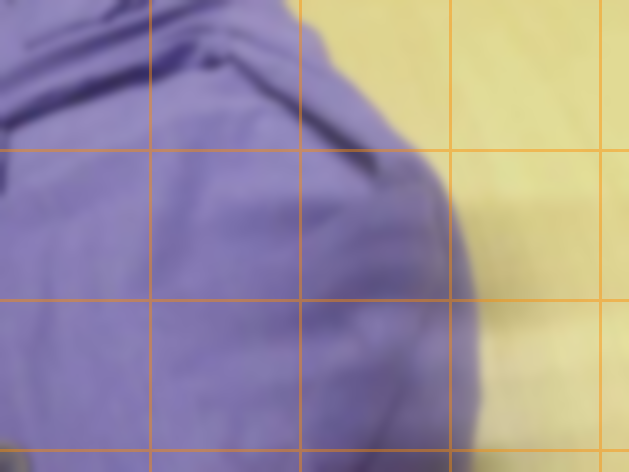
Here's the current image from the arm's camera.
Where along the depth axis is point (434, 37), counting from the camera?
21.5 centimeters
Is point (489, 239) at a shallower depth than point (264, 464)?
No
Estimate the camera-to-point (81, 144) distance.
18.5 centimeters
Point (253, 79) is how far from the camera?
19.2 centimeters
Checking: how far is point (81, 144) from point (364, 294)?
13.0 centimeters
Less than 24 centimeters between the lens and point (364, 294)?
Yes
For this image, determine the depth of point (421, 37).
21.6 centimeters
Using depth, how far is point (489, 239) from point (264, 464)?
9.6 centimeters
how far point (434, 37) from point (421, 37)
0.6 centimeters
